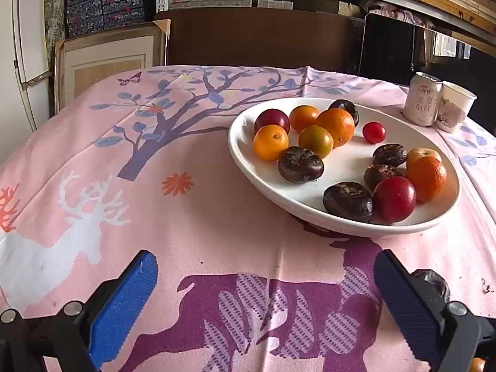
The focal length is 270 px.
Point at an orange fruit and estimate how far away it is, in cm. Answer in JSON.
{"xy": [336, 120], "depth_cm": 28.6}
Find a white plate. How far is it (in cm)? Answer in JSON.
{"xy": [348, 161], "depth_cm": 29.1}
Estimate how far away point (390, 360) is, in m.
0.13
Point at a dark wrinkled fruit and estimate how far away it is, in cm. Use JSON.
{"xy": [348, 200], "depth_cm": 19.9}
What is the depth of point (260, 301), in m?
0.16
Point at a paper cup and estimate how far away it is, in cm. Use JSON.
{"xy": [456, 100], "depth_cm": 36.9}
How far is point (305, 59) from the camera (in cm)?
109.7
